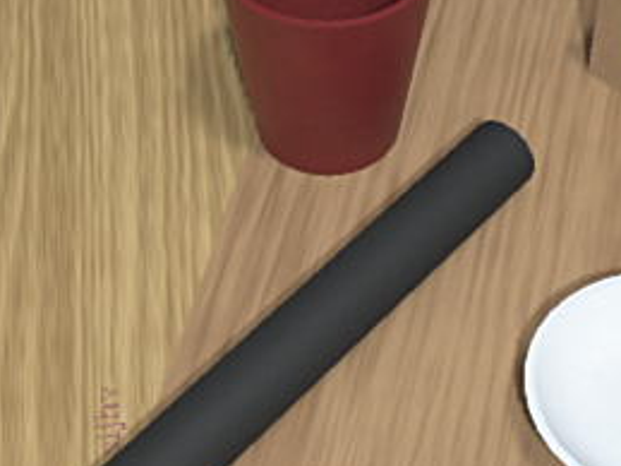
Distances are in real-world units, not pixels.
### Distance from point (615, 332) to point (375, 44)?
around 11.6 centimetres

### what is distance of point (214, 236) to the camera
around 56.7 centimetres

### distance from camera to point (303, 414)?
around 51.9 centimetres

### Distance from camera to point (543, 325): does it exceed 25 centimetres? Reply YES or NO.
YES

